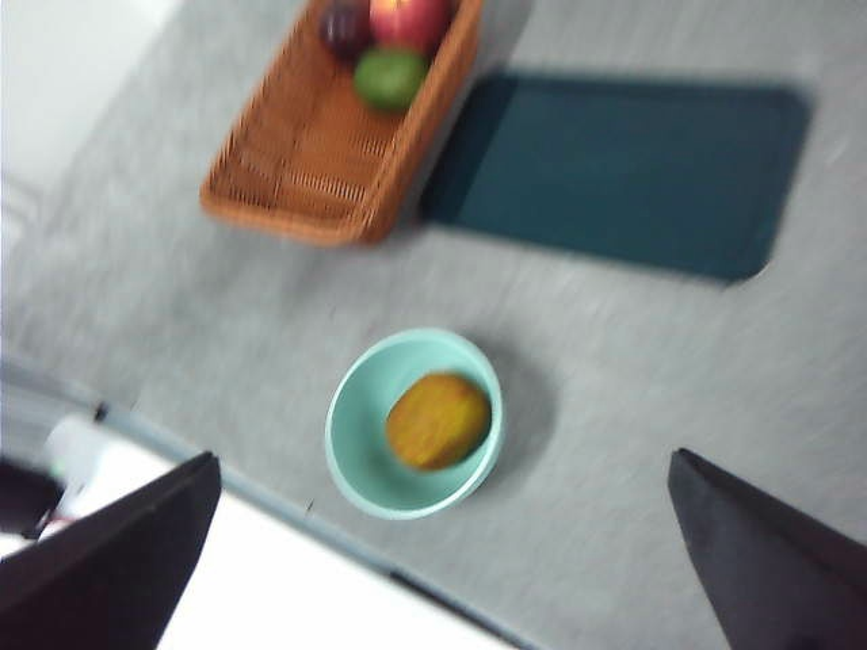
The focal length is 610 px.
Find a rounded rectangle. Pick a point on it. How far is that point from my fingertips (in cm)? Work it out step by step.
Where the fingertips would meet: pixel (449, 469), depth ≈ 12.3 cm
Rounded rectangle: pixel (630, 171), depth ≈ 44.9 cm
Forward = object depth − fingertip depth = 44.9 − 12.3 = 32.6 cm
Right of the fingertips ≈ 13.6 cm
Down from the fingertips ≈ -14.1 cm
Straight-line distance = √(forward² + right² + down²) = √(32.6² + 13.6² + (-14.1)²) = 38.0 cm
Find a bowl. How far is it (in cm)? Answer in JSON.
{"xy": [354, 439], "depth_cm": 41.3}
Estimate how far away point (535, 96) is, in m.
0.511
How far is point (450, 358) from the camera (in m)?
0.413
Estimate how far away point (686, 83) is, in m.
0.459
